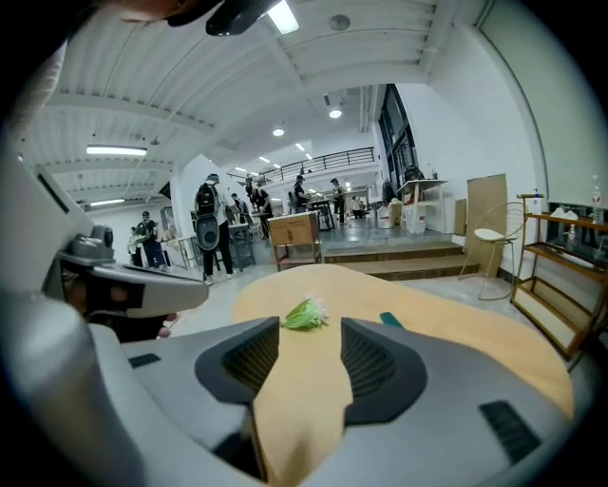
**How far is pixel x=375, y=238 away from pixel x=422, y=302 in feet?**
They're about 6.0 feet apart.

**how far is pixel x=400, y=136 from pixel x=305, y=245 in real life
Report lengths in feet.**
It comes to 14.3 feet.

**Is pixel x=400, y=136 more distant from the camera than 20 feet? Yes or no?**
No

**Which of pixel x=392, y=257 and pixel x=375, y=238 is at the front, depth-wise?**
Pixel x=392, y=257 is nearer.

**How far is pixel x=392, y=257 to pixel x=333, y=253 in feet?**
2.4 feet

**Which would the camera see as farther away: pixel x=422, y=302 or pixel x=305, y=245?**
It's pixel x=305, y=245.

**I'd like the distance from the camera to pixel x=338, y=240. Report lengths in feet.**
Looks like 7.3 feet.

